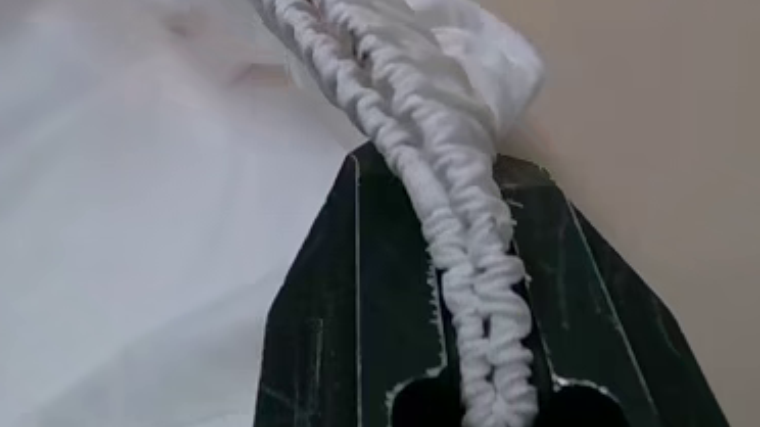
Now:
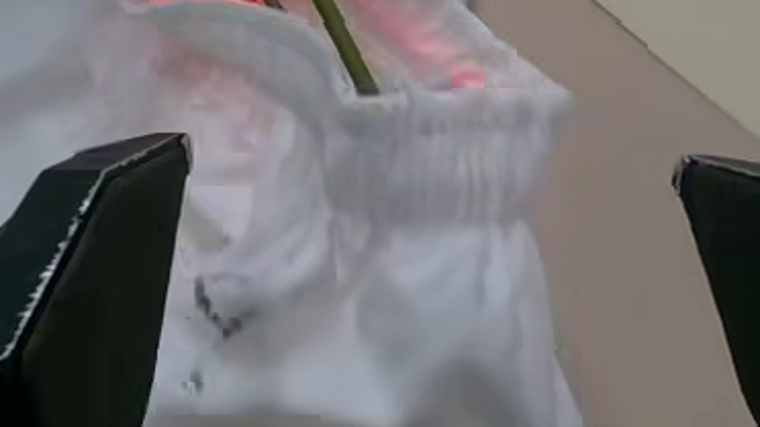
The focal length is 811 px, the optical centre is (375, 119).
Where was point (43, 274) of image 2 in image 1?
on the gripper
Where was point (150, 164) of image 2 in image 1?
on the gripper
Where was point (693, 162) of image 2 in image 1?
on the gripper
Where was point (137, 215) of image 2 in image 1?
on the gripper
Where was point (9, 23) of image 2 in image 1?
out of view
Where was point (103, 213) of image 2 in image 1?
on the gripper
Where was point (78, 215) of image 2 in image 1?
on the gripper
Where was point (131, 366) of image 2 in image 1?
on the gripper
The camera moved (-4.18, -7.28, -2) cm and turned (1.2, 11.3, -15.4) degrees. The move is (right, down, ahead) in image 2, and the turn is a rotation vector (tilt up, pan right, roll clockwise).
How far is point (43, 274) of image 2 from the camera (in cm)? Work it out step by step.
In image 1: it moves with the camera, so can't triangulate
Depth by eye ≈ 6.2 cm
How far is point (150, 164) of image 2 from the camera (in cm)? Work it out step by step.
In image 1: it moves with the camera, so can't triangulate
Depth by eye ≈ 8.6 cm
